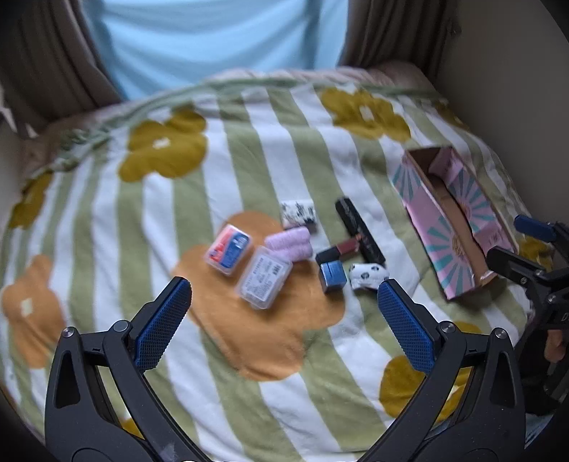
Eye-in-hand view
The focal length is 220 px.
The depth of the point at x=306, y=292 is 355 mm.
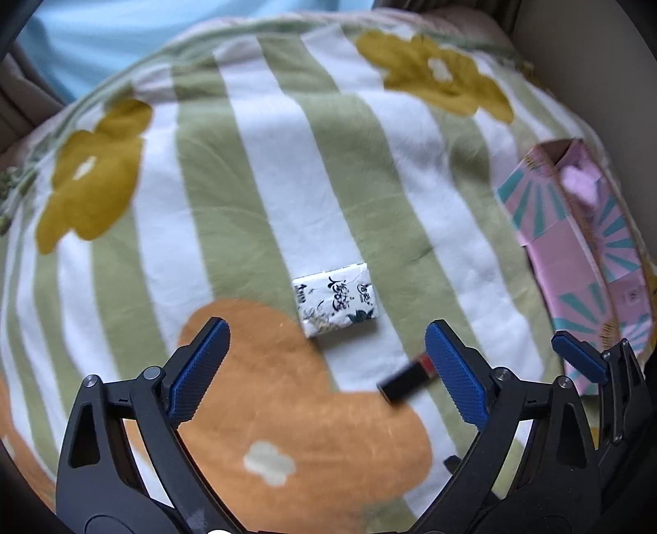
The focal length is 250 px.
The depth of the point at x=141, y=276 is 191 mm.
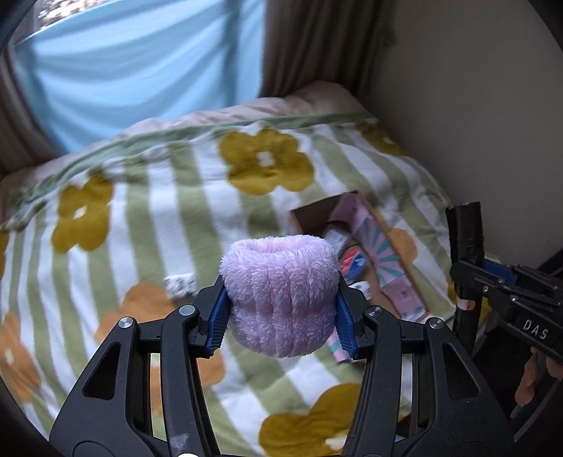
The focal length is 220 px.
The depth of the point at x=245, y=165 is 567 mm.
